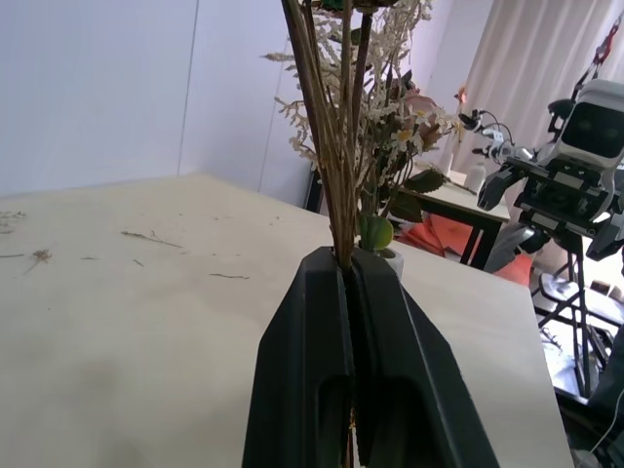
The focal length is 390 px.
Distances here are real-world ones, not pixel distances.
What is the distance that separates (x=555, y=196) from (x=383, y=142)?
0.460 ft

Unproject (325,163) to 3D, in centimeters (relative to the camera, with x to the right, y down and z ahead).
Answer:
(0.3, -1.6, 8.8)

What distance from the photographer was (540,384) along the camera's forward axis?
0.42 meters

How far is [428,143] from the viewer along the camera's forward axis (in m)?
0.27

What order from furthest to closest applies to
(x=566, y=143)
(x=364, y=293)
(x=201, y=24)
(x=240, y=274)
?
(x=201, y=24) > (x=240, y=274) > (x=566, y=143) > (x=364, y=293)

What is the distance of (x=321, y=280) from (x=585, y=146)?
0.27 meters

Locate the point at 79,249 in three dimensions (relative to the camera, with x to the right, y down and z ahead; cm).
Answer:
(-28.2, 1.7, 46.6)

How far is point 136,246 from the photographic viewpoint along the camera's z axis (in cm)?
50.7

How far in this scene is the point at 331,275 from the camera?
0.07 meters

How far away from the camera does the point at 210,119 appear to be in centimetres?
82.9

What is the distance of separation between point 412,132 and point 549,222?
0.14 meters

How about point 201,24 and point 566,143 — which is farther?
point 201,24

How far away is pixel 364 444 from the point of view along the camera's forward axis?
66mm

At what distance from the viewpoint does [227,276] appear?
486 millimetres

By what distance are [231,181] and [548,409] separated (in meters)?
0.78

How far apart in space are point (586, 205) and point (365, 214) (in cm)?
16.1

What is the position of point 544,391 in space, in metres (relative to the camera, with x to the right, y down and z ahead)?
(0.250, 0.167, 0.404)

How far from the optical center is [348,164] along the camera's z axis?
0.290 feet

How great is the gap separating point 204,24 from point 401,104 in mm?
635

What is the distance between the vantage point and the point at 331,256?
0.276ft

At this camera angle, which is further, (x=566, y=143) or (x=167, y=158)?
(x=167, y=158)

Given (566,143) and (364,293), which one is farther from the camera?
(566,143)

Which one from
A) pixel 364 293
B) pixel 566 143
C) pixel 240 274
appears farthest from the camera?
pixel 240 274
